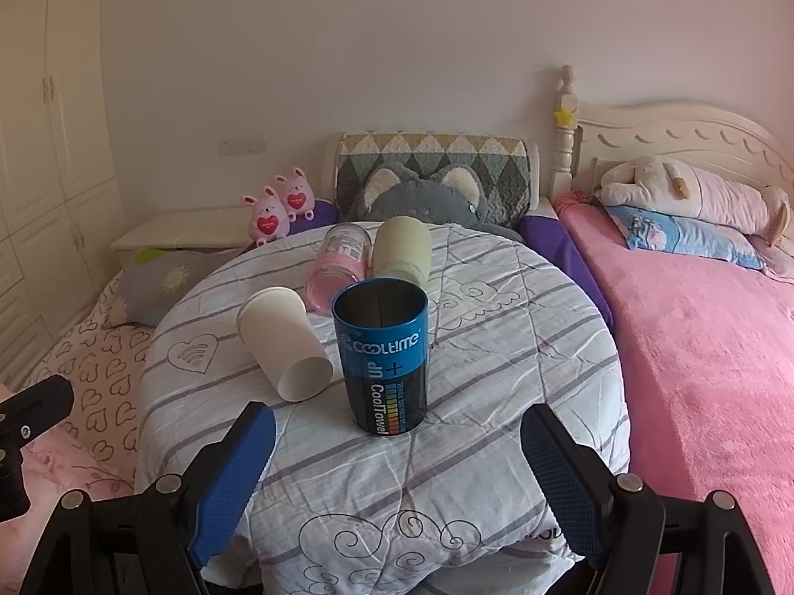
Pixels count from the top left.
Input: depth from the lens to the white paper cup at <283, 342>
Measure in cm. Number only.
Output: 30.7
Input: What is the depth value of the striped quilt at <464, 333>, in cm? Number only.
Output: 39.6
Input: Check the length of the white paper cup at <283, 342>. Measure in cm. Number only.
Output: 11.0
